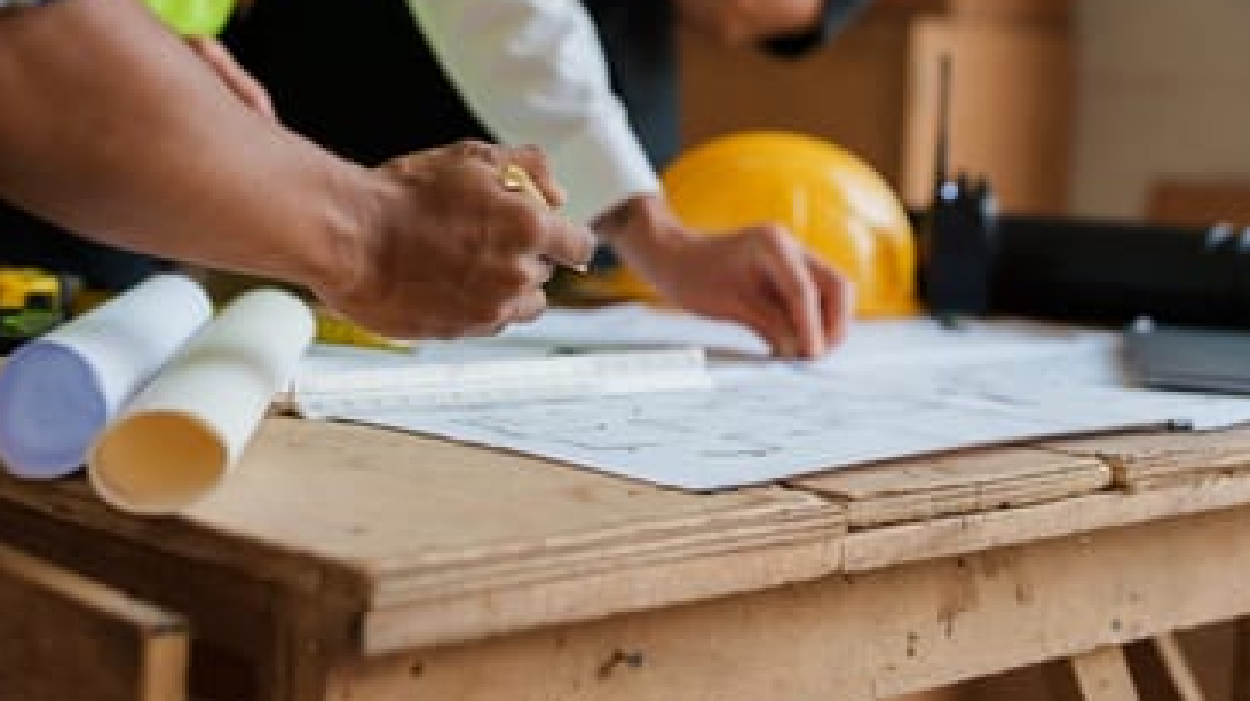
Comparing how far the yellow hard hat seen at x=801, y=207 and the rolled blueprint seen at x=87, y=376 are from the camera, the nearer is the rolled blueprint.
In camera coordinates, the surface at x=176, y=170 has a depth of 2.1 m.
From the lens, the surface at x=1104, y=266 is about 3.3 m away.
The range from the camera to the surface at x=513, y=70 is 3.1 m.
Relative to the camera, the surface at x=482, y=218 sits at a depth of 2.2 m.
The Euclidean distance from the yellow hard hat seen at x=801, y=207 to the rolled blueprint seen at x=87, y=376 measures 1.2 m.
